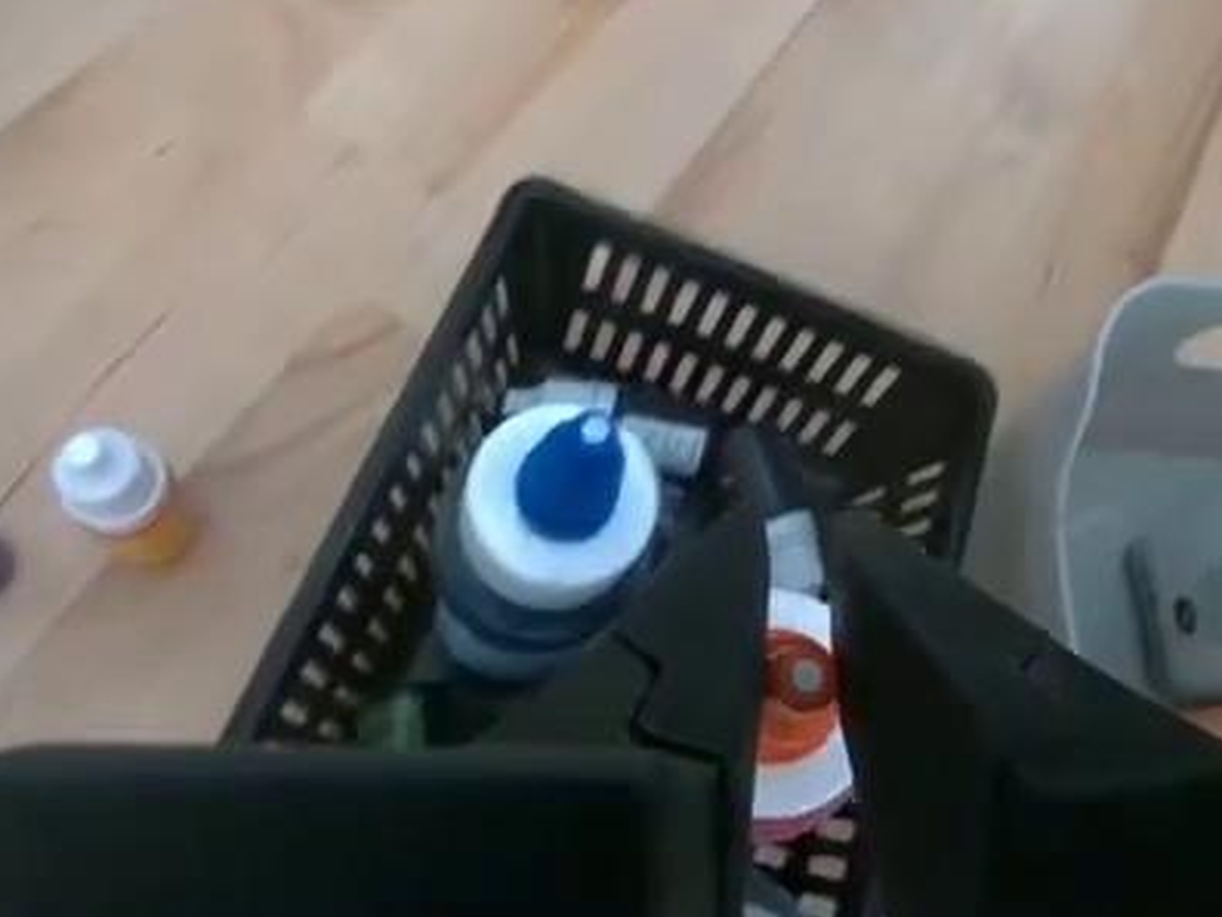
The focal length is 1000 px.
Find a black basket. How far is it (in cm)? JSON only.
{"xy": [594, 297], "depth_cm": 22.1}
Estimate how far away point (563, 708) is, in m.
0.064
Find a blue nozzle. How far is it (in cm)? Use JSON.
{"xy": [575, 464], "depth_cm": 13.4}
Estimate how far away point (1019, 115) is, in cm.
32.4
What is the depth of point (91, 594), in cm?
20.6
